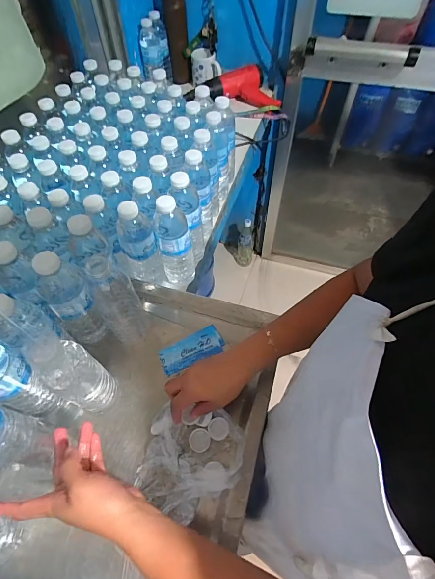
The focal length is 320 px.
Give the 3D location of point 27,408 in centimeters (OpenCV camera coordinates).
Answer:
(-28.4, 17.8, 47.6)

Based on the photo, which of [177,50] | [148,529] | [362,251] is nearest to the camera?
[148,529]

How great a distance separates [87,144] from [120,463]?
0.593 m

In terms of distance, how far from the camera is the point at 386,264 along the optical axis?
386 millimetres

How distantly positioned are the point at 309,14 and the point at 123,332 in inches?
43.84

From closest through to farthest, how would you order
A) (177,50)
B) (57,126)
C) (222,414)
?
(222,414) < (57,126) < (177,50)

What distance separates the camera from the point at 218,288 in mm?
1725

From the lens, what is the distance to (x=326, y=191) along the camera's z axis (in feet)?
6.809

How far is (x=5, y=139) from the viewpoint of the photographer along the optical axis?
0.622 metres

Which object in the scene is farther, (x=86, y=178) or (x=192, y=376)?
(x=86, y=178)

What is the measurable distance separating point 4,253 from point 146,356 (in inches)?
10.44

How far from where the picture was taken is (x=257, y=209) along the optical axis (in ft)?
5.039

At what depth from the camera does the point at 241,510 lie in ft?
1.393

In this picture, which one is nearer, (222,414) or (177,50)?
(222,414)

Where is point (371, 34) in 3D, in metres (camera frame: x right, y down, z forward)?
(0.650, -1.075, 1.356)

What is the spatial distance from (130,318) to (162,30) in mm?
933

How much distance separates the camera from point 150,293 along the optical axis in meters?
0.615

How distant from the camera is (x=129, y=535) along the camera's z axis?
299mm

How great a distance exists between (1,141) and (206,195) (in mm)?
411

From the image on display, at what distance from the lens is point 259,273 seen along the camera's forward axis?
1666mm

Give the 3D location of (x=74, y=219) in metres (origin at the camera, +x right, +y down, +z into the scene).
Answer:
(-0.198, -0.097, 0.442)

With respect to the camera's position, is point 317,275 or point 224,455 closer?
point 224,455

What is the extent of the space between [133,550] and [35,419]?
277 millimetres
